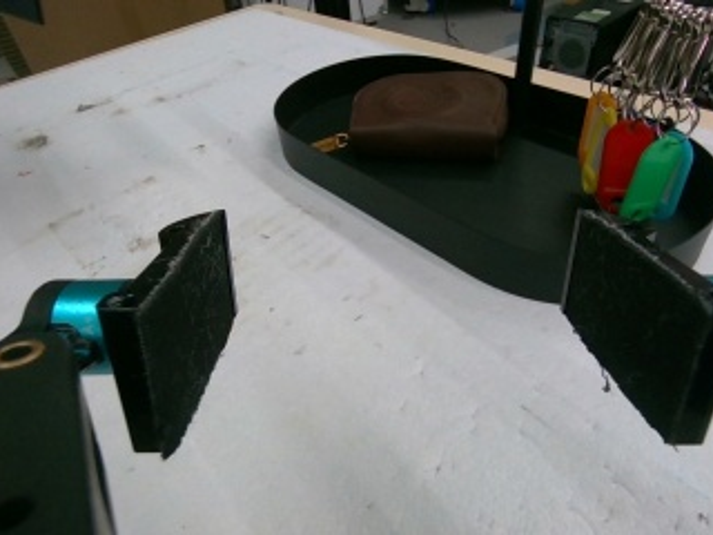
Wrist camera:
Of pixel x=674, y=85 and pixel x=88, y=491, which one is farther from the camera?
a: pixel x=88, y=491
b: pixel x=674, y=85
b
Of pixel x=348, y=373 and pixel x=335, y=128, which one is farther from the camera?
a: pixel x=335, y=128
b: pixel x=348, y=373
a
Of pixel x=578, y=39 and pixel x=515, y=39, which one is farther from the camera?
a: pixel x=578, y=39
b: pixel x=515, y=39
b
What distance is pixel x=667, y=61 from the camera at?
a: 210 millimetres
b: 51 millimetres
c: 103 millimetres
a
